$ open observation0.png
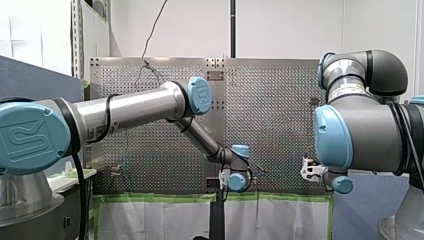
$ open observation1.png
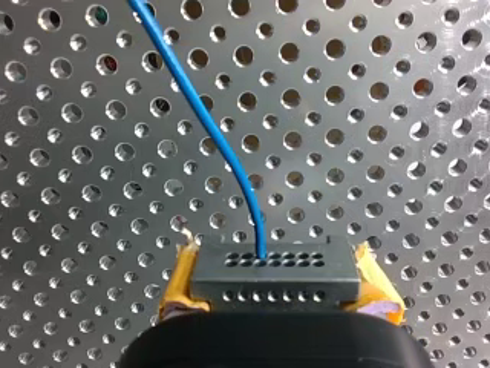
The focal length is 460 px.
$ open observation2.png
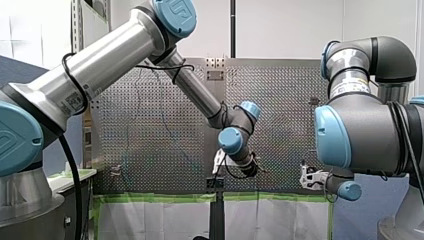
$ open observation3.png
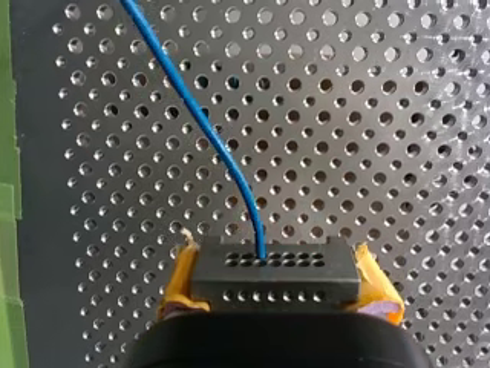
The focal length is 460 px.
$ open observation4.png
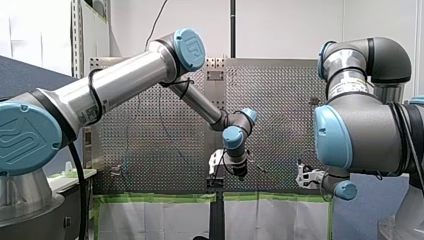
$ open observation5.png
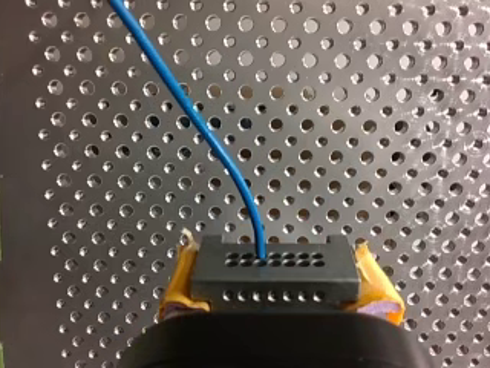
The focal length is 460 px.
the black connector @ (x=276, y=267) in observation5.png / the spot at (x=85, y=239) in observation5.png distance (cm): 24.1
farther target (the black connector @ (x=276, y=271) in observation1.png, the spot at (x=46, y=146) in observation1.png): spot at (x=46, y=146) in observation1.png
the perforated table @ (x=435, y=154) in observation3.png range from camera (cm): 30.3
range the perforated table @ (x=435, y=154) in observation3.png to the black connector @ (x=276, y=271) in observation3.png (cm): 22.9
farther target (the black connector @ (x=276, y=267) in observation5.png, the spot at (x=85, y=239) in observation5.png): spot at (x=85, y=239) in observation5.png
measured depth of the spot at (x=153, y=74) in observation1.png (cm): 20.9
